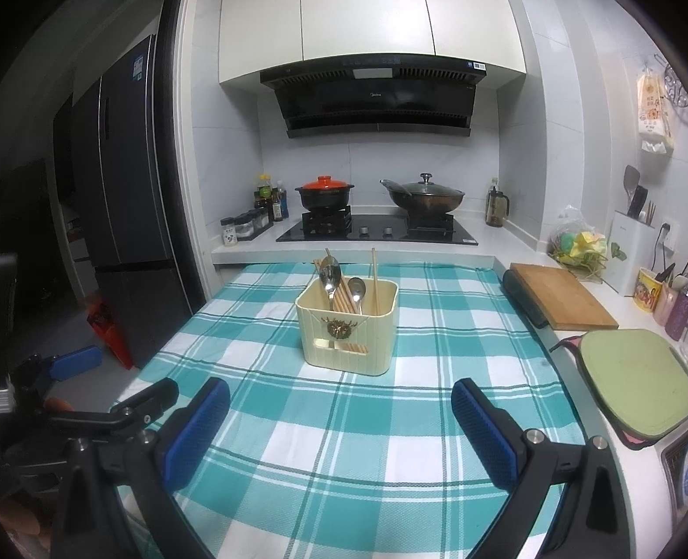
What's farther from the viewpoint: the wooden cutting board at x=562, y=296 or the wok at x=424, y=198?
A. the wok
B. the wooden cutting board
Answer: A
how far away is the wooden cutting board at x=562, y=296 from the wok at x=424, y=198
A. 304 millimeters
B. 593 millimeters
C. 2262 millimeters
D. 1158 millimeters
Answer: B
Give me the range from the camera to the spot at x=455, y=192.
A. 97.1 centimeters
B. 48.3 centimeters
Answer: A
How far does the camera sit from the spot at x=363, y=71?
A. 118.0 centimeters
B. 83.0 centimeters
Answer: B
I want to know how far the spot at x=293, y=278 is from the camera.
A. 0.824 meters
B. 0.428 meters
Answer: A
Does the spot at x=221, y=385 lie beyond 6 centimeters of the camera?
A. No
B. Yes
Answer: B
